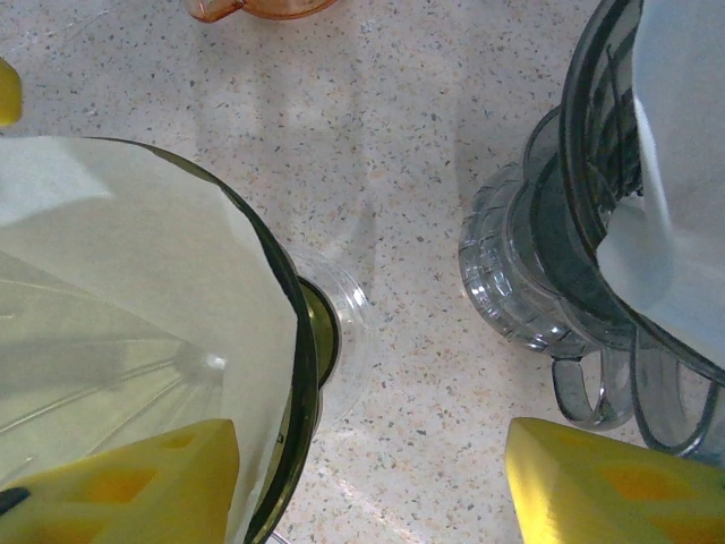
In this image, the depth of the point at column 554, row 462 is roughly three inches.
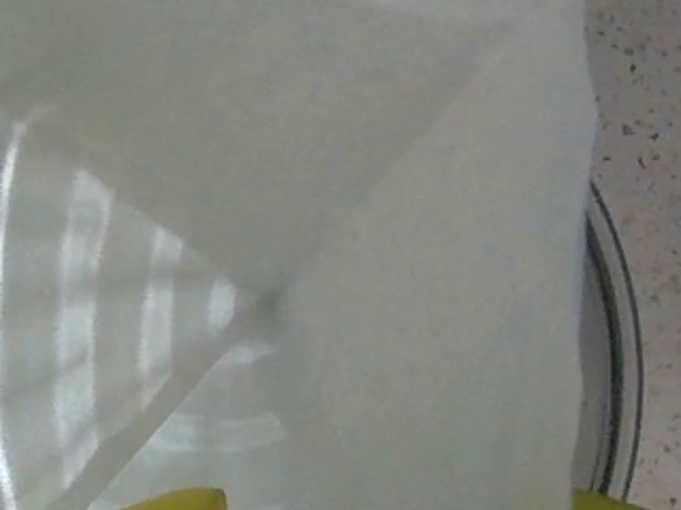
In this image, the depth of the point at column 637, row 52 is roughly eleven inches.
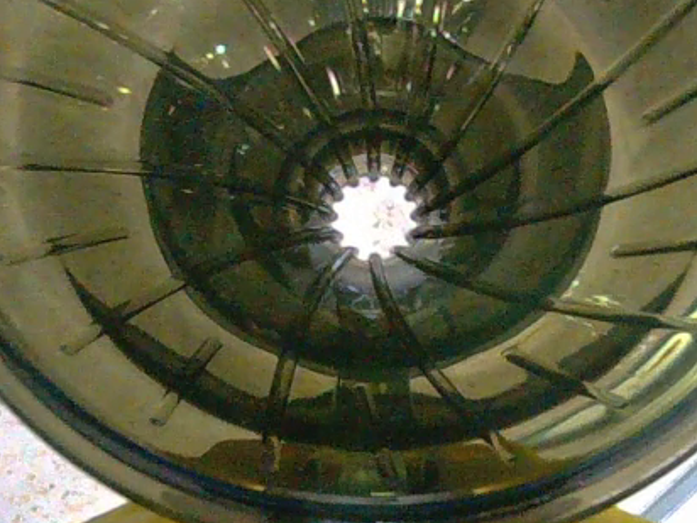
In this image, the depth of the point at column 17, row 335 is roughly three inches.
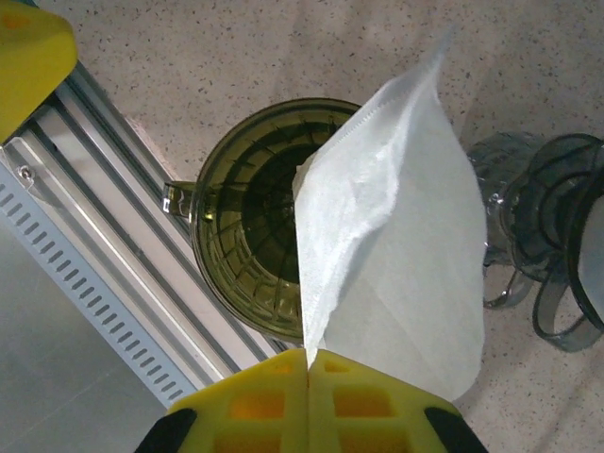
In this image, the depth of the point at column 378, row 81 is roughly twelve inches.
